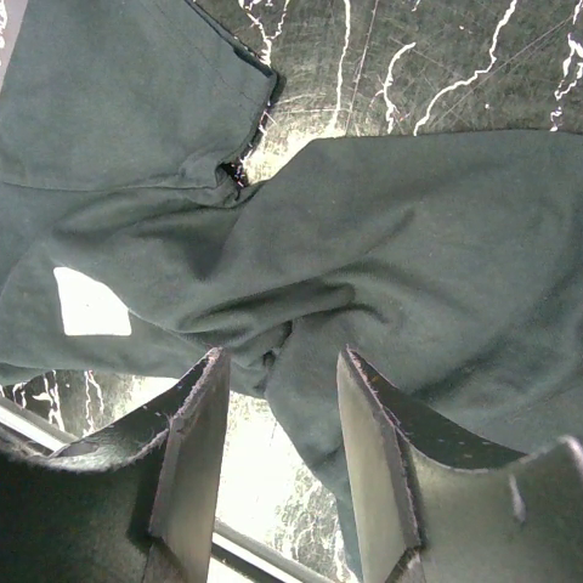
Q1. how far is the hand from the black cloth at (492,266) at the finger tips
(A) 261 mm (B) 136 mm (C) 501 mm
A1. B

Q2. if the hand moves 70 mm straight ahead, does it still fall short of the white label at (92,310)
(A) Yes (B) No
A2. A

Q3. Which way, and how far, should the hand shift sideways to be centered on the white label at (92,310)?
(A) 131 mm to the left (B) 131 mm to the right
A3. A

